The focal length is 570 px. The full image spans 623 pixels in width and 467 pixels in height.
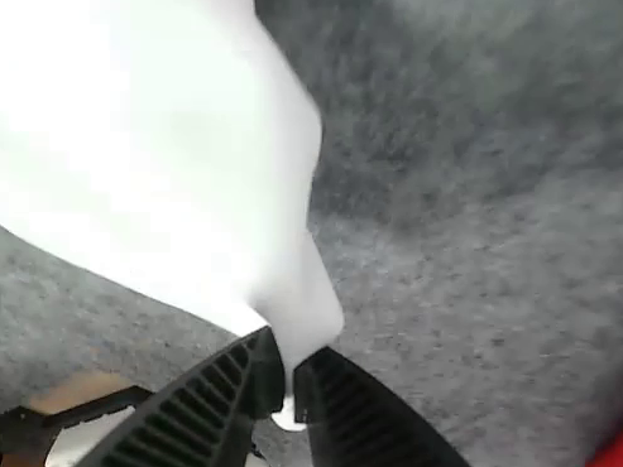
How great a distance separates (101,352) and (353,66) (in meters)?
0.153

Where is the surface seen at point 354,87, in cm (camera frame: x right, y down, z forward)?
(1.0, -3.5, 13.9)

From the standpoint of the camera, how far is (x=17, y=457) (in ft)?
0.939

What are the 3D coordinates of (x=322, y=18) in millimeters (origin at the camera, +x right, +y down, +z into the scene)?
(3, -48, 130)

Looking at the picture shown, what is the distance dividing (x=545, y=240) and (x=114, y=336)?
155 mm

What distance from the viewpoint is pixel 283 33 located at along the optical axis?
0.437ft

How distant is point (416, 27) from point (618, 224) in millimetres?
76

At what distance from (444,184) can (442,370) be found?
7.7 cm

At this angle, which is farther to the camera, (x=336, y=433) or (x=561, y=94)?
(x=561, y=94)

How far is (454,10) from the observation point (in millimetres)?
124

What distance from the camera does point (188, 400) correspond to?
0.342 ft

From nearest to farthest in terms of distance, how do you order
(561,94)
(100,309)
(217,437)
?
1. (217,437)
2. (561,94)
3. (100,309)

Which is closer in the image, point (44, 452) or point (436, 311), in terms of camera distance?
point (436, 311)

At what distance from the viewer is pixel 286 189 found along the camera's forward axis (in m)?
0.132

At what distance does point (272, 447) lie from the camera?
24.4 cm

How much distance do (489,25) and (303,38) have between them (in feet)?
0.135

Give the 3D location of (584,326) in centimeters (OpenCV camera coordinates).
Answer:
(8.5, 2.9, 17.5)

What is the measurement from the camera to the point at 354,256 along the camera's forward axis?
0.172 metres

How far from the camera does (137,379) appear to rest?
0.231 meters

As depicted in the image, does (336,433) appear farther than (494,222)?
No

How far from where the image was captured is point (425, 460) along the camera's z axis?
0.295ft

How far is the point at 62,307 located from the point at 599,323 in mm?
183

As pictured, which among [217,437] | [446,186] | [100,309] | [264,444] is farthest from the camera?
[264,444]
